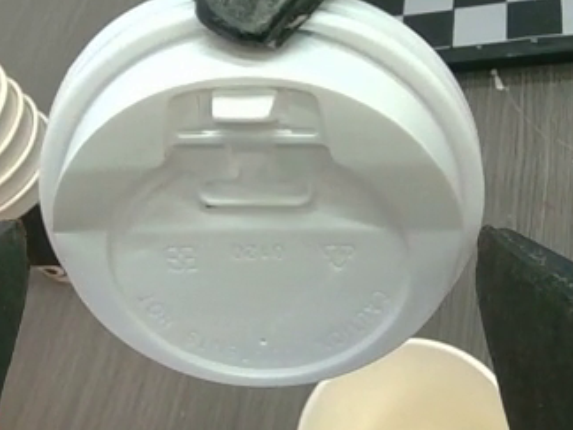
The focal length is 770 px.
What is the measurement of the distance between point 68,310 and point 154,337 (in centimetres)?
39.2

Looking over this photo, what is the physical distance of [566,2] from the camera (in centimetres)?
50.4

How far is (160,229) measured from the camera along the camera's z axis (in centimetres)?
14.6

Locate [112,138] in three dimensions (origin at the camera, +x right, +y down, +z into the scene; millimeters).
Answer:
(-30, -13, 129)

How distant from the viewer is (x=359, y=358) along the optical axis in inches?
6.56

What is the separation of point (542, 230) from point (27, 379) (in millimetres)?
342

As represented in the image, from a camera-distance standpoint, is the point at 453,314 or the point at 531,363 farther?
the point at 453,314

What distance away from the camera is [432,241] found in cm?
14.4

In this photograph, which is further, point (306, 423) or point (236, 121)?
point (306, 423)

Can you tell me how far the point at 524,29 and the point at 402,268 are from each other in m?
0.402

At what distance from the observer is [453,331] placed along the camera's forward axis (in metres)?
0.434

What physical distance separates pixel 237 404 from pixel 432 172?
346 mm

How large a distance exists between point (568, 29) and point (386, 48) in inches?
15.99

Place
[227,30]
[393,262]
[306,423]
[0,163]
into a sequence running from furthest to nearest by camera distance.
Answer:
[0,163] > [306,423] > [393,262] > [227,30]

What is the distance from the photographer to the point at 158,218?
14.4 cm

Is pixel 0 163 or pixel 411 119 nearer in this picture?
pixel 411 119

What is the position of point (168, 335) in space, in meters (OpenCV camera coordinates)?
(-0.025, 0.025, 0.165)

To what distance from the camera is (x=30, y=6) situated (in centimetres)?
76.4

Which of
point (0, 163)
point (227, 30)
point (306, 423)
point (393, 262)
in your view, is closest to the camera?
point (227, 30)

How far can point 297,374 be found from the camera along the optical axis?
17.1 centimetres

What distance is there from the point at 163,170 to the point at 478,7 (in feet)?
1.456

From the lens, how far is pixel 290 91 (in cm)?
12.5

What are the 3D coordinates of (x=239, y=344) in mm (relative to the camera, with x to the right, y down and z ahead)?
(-10, 27, 166)
